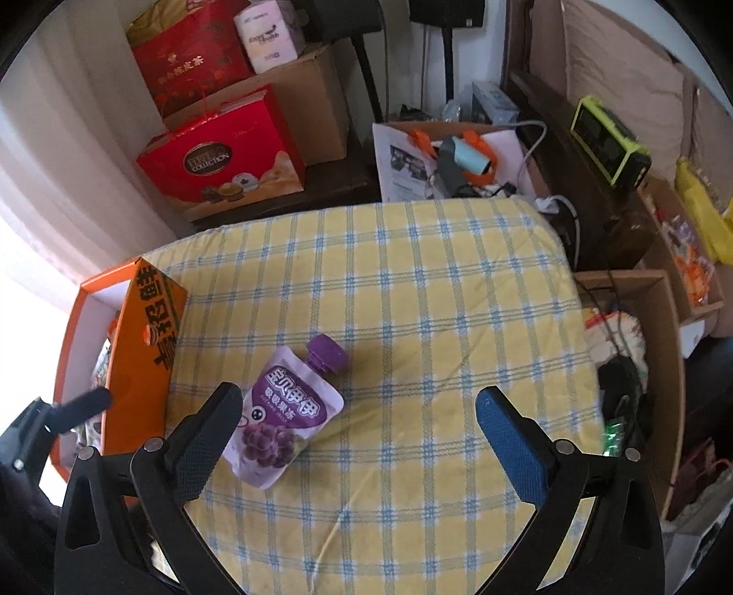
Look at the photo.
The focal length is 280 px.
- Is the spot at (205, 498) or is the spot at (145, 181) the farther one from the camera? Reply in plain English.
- Of the spot at (205, 498) and the spot at (145, 181), the more remote from the camera is the spot at (145, 181).
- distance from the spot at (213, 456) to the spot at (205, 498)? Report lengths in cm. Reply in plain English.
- Straight-line distance, the spot at (213, 456) to the spot at (205, 498): 17.0 centimetres.
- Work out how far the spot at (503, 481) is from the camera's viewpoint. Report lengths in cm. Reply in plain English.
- The spot at (503, 481) lies at roughly 14.7 centimetres from the camera.
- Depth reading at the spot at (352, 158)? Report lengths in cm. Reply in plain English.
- Looking through the camera, the spot at (352, 158) is about 58.8 centimetres away.
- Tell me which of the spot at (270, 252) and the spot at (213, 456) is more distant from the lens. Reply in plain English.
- Between the spot at (270, 252) and the spot at (213, 456), the greater distance from the camera belongs to the spot at (270, 252).
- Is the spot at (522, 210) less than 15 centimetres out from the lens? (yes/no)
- No
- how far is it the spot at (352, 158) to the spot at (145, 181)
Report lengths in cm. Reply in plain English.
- The distance from the spot at (352, 158) to the spot at (145, 181) is 47.7 centimetres.
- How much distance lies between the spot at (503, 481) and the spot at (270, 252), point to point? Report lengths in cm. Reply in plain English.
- The vector from the spot at (503, 481) to the spot at (270, 252) has a length of 28.1 centimetres.
